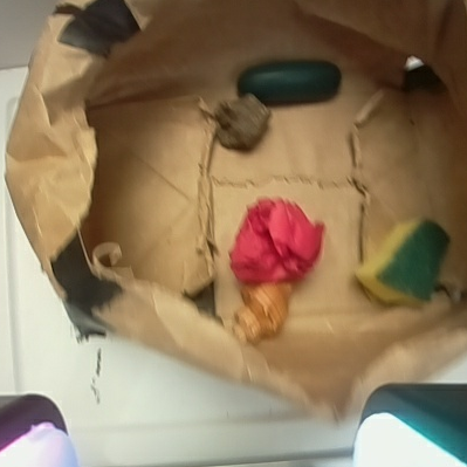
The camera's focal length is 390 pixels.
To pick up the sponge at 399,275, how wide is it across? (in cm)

Around 4.1 centimeters.

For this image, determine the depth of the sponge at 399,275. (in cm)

Around 22.7 centimeters.

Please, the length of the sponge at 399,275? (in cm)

Around 5.9 centimeters.

